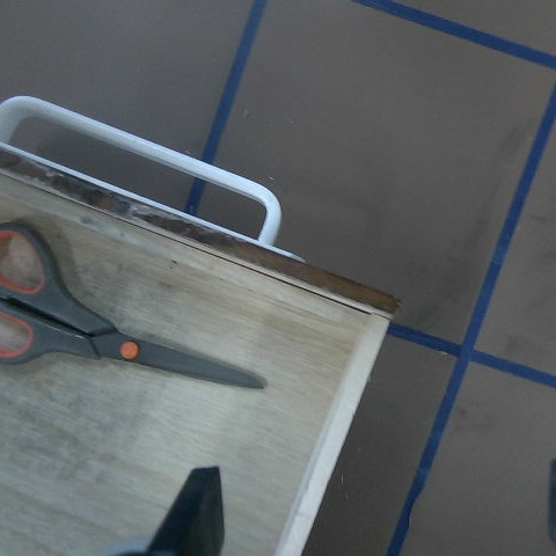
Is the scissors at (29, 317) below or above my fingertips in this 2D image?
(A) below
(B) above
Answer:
B
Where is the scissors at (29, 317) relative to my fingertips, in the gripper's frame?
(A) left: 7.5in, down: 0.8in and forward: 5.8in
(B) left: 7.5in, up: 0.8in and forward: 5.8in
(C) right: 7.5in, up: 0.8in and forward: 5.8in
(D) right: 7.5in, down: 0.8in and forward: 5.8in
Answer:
B
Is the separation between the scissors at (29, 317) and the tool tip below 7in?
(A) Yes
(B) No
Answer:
B
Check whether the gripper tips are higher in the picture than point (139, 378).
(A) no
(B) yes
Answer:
A
